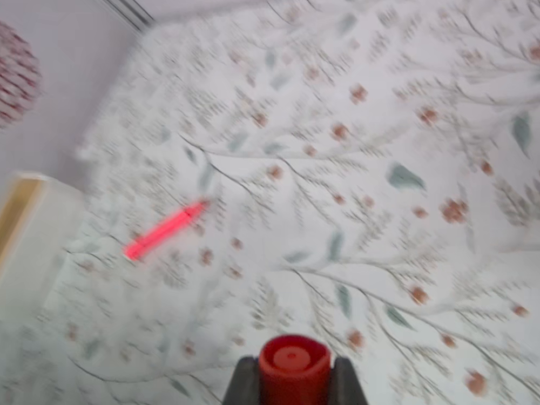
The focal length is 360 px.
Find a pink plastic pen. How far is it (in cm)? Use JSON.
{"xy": [171, 224], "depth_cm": 40.0}
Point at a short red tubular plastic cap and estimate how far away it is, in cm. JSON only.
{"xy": [294, 357], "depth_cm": 8.4}
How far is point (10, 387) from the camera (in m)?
0.444
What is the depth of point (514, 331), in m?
0.213
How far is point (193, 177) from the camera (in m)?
0.431
